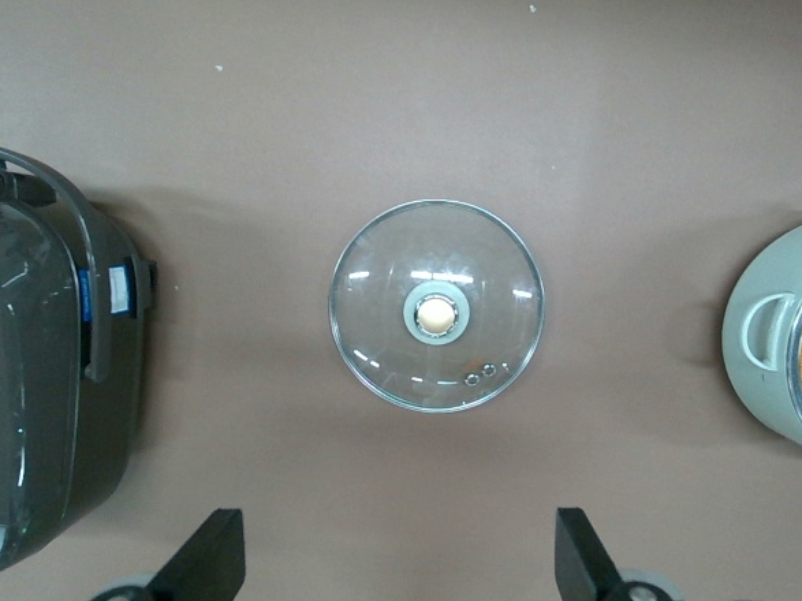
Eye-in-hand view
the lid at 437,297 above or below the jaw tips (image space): Above.
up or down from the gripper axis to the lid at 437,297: Up.
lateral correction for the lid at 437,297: Right.
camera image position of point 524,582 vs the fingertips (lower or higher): Lower.
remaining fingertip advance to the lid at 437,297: 41.8 cm.
